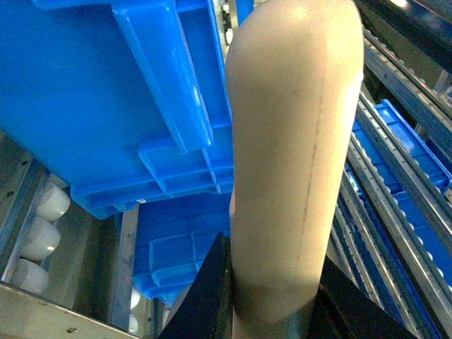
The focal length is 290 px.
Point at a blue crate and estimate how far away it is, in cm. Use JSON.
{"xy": [178, 231], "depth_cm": 35.7}
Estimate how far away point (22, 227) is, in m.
0.23
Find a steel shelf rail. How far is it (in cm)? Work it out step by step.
Pixel: (429, 200)
Endpoints: (398, 179), (418, 166)
Size in the image = √((418 − 398)² + (179 − 166)²) = 24 px
Physical size ≈ 4.5 cm
Depth = focal length × physical size / size in the image = 290 × 4.5 / 24 = 54.4 cm
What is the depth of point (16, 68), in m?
0.16
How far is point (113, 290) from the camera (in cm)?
26.5
